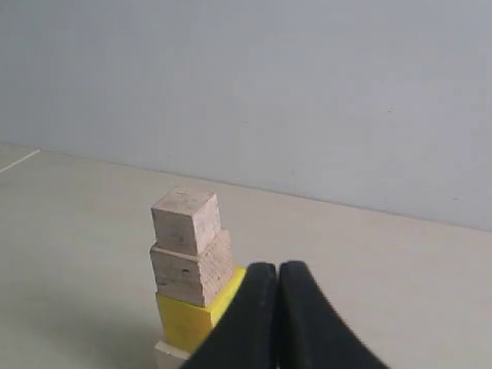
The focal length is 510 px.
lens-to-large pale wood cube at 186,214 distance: 396 mm.
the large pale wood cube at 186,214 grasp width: 53 mm.
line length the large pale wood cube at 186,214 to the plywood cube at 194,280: 61 mm.
